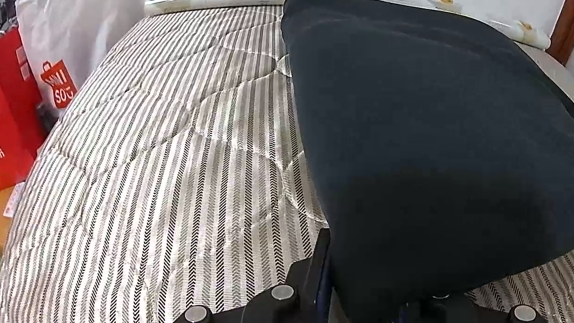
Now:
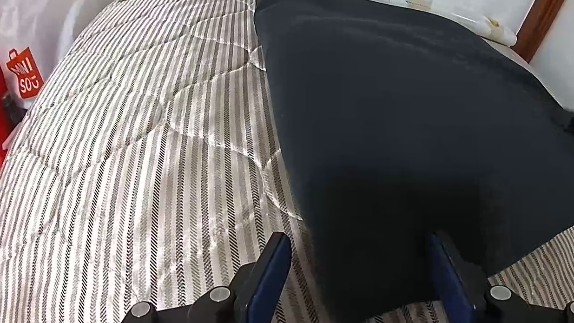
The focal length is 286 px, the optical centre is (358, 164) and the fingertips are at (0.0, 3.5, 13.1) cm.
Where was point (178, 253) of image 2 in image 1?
[192, 250]
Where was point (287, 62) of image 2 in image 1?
[313, 66]
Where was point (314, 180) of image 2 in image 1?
[337, 181]
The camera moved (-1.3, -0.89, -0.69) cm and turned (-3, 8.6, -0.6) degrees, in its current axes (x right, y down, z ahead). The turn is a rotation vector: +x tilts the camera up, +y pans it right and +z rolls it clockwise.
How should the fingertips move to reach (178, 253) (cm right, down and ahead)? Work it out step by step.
Match in image 1: (192, 250)
Lens distortion: too large to triangulate
Depth ≈ 12.6 cm
Right of the camera ≈ -9.7 cm
Down from the camera ≈ 4.8 cm
From the fingertips = (right, down, depth) - fingertips = (-9.7, 4.8, 12.6) - (0.0, 3.5, 13.1) = (-9.7, 1.3, -0.5) cm
Would closing now pinch that exact spot? no
